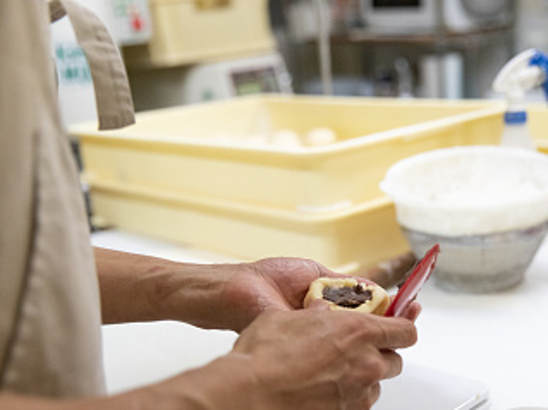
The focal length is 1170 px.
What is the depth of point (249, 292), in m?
0.970
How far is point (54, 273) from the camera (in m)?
0.754
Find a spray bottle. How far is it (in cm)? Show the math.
Pixel: (517, 88)
Opposite edges: (509, 146), (536, 50)
Apparent span = sqrt((536 - 509)^2 + (146 - 50)^2) = 100 px
True span ≈ 11.7 cm
Depth = focal length * true span / apparent span = 1170 * 11.7 / 100 = 136.9 cm
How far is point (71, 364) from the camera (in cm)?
76.5
